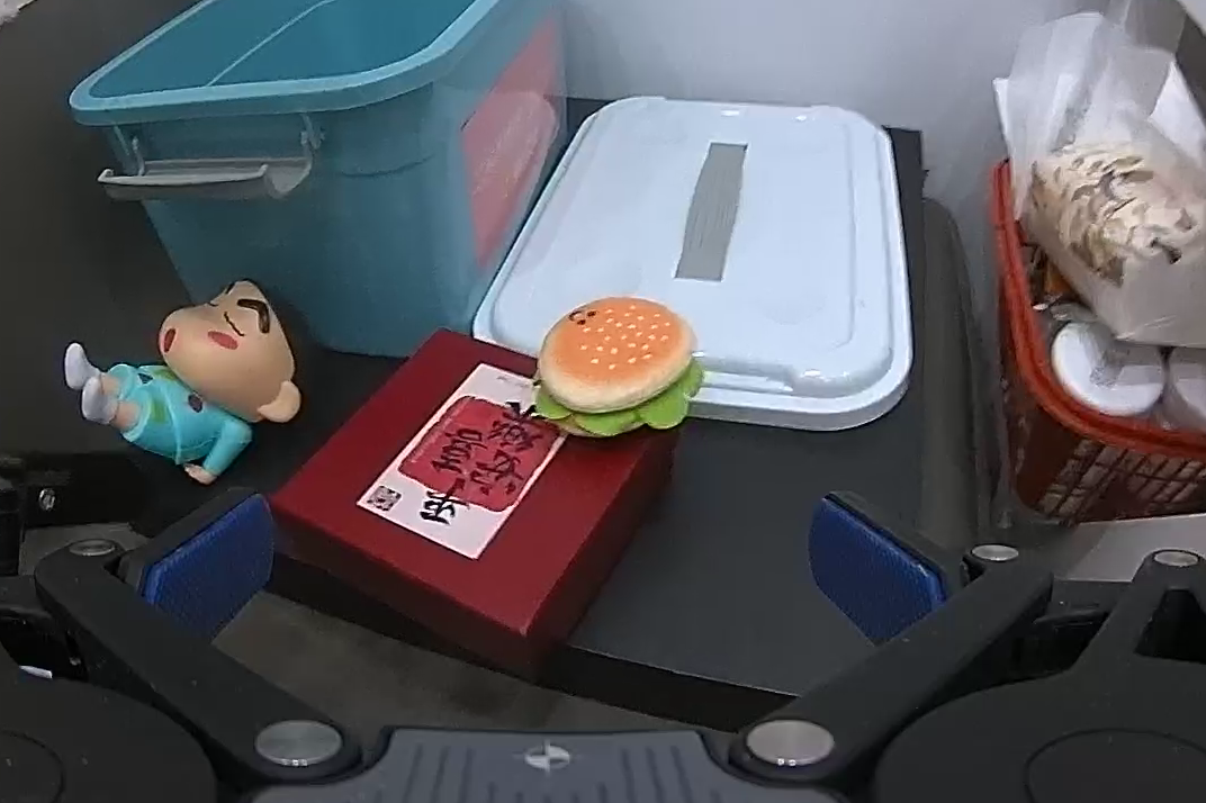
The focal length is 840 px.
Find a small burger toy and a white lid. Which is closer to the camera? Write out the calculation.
Small burger toy: at (618, 364), depth ≈ 27.8 cm
White lid: at (749, 217), depth ≈ 43.0 cm
Compare the depths: 27.8 < 43.0
Closer: small burger toy
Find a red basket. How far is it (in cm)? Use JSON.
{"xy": [1080, 466], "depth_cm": 29.5}
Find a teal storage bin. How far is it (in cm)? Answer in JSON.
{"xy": [343, 131], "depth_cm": 30.9}
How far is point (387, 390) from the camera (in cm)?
32.4
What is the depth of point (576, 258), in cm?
41.9
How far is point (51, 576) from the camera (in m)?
0.075
